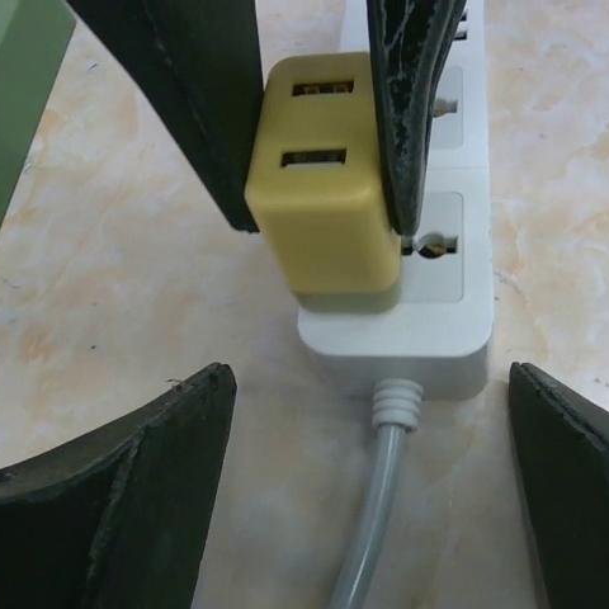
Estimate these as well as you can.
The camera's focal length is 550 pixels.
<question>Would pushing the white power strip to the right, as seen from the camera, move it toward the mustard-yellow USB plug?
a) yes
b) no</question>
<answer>b) no</answer>
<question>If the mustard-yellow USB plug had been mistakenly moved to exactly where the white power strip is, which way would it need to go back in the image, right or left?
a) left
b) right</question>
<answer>a) left</answer>
